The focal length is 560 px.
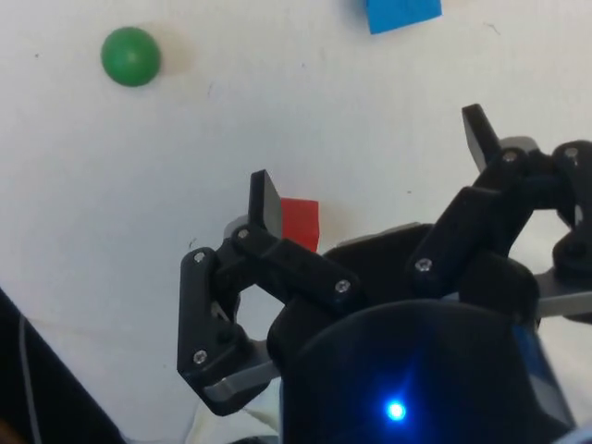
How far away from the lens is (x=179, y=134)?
1.636ft

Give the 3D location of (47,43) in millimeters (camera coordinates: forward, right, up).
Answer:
(448, -198, 148)

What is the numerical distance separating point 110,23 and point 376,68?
21.1cm

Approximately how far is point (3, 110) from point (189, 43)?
6.99 inches

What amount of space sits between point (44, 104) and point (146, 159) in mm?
94

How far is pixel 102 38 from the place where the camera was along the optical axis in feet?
1.46

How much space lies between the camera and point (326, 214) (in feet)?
1.82

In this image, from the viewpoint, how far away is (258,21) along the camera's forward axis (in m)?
0.43

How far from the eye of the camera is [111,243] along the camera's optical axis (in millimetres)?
583

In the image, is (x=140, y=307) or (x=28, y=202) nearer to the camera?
(x=28, y=202)

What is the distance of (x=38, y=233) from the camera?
57.5cm

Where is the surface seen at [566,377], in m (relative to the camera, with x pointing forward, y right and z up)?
(0.716, 0.339, -0.184)

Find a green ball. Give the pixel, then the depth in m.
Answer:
(130, 55), 0.413 m

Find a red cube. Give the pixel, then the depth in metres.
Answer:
[301, 223], 0.514 metres

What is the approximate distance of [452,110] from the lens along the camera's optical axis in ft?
1.58

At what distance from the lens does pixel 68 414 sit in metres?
0.79

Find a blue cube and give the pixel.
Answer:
[402, 14]

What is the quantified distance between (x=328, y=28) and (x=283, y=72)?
0.05 m

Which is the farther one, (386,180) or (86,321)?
(86,321)
